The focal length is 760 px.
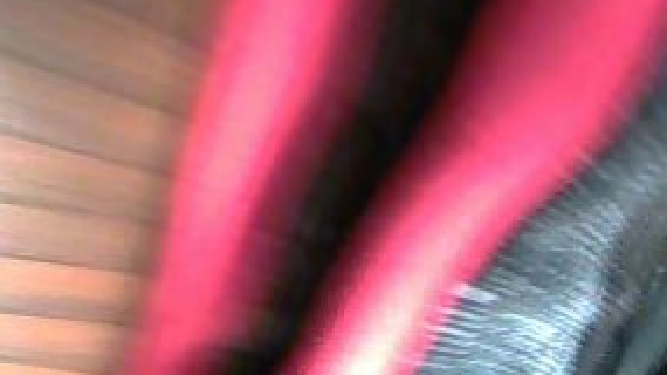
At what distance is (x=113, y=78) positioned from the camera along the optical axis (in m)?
0.07

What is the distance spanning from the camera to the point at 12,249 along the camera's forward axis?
0.250ft

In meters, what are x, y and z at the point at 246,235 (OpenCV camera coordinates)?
(-0.011, 0.006, 0.094)

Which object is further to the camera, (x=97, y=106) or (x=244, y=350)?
(x=244, y=350)

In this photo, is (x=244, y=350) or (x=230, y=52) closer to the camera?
(x=230, y=52)

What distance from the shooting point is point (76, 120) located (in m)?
0.07

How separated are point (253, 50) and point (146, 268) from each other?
3.1 centimetres

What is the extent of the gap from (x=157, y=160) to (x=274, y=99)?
14 mm

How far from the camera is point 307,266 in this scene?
0.10 m

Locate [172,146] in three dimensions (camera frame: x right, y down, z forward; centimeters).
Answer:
(-1.7, -0.4, 7.8)

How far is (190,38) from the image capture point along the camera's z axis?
0.07m

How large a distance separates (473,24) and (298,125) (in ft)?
0.08

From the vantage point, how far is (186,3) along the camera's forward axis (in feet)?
0.22

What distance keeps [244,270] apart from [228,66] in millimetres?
32

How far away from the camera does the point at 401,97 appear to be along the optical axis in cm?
9.1

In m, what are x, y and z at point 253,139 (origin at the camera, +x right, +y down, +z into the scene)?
(-0.009, -0.005, 0.084)

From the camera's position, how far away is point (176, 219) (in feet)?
0.28

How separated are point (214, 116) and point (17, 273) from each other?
0.03 metres

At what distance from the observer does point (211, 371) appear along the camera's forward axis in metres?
0.11
